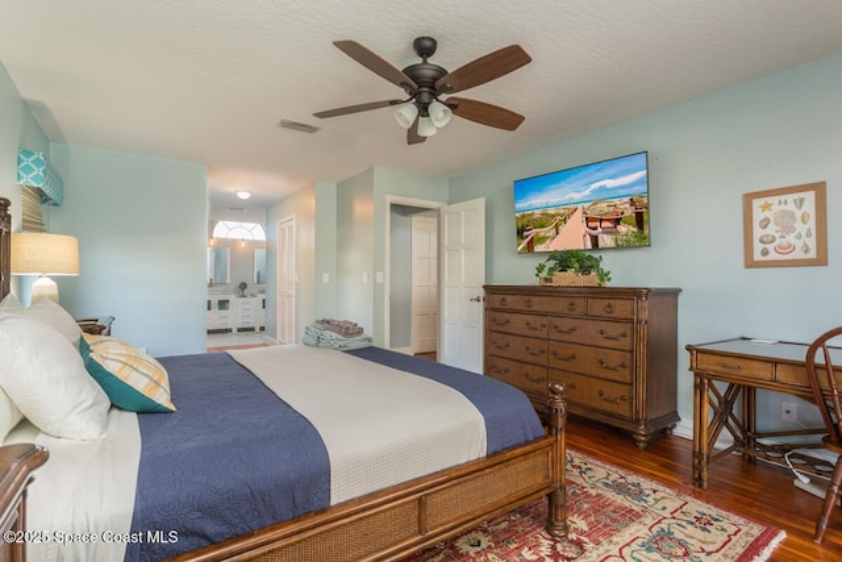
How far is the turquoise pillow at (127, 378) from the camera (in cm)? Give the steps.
Opposite edges: (79, 352), (172, 399)
Actual size ≈ 36.5 cm
Apparent size = √((172 - 79)² + (399 - 352)²) = 104 px
Focal length ≈ 410 px
Distance = focal length × actual size / apparent size = 410 × 36.5 / 104 = 143.9 cm
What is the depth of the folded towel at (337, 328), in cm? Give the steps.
Opposite edges: (316, 320), (363, 333)
Actual size ≈ 34.8 cm
Apparent size = √((363 - 316)² + (333 - 320)²) = 49 px
Distance = focal length × actual size / apparent size = 410 × 34.8 / 49 = 291.2 cm
